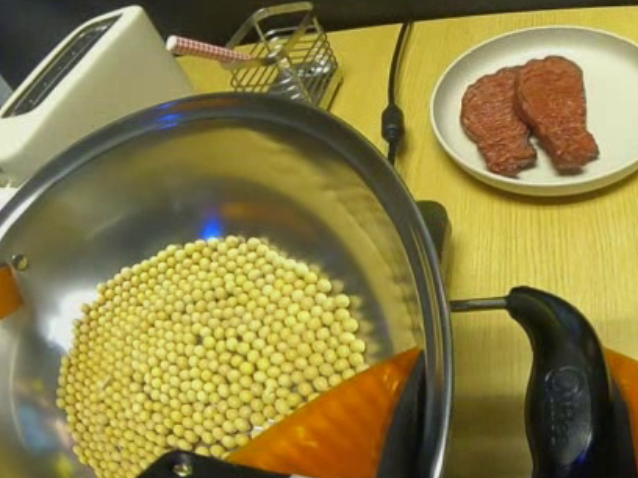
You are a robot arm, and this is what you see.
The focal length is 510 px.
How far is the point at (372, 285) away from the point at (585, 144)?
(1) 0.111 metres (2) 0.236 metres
(2)
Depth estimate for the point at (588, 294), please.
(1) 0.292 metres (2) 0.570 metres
(1)
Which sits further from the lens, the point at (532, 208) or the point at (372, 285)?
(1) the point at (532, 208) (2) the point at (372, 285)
(1)
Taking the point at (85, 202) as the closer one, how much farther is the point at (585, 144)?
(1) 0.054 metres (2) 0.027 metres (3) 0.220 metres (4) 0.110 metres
(1)
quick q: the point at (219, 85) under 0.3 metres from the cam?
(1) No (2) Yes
(1)
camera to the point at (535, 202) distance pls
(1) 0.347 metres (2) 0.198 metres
(1)
